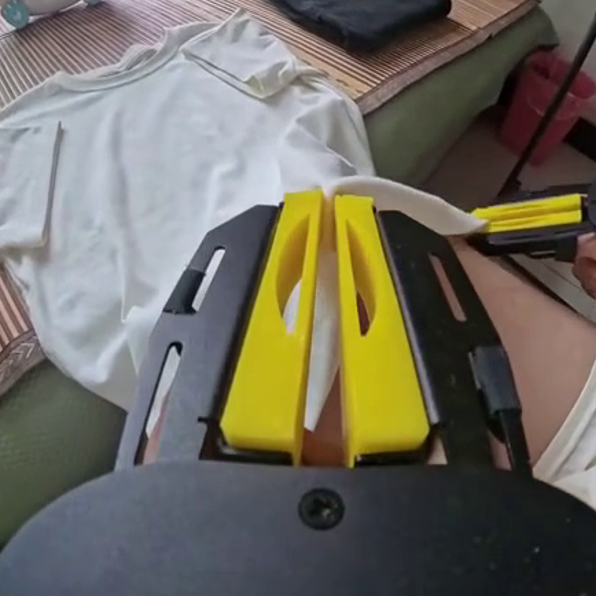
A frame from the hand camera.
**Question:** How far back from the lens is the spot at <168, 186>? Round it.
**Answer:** 0.40 metres

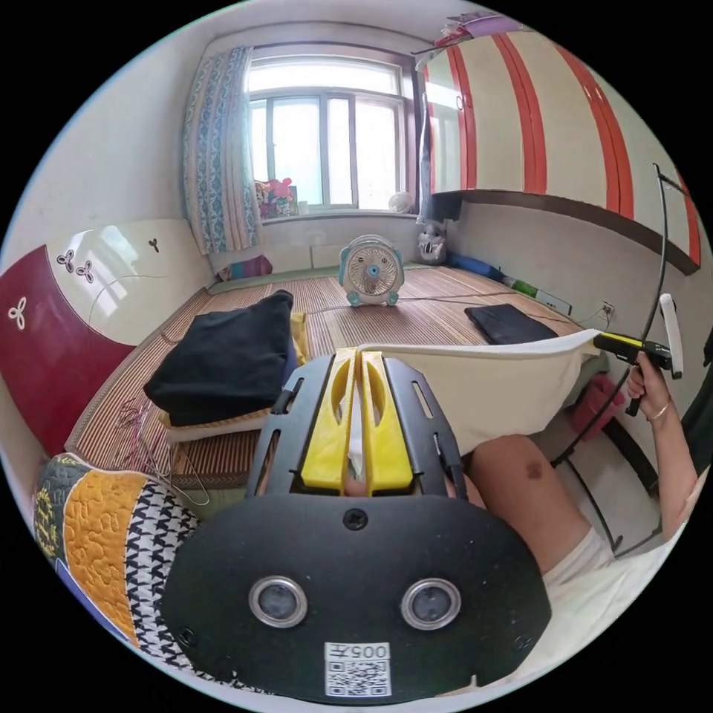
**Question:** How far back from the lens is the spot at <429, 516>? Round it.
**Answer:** 0.05 metres

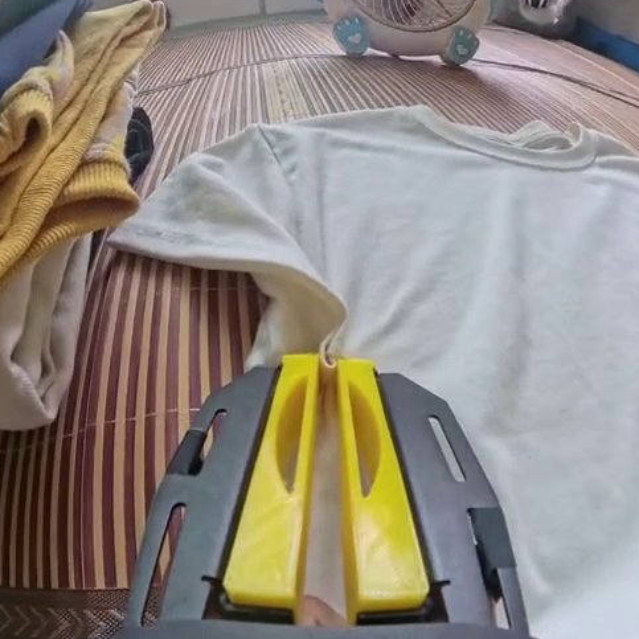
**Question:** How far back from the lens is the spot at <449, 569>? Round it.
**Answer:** 0.06 metres

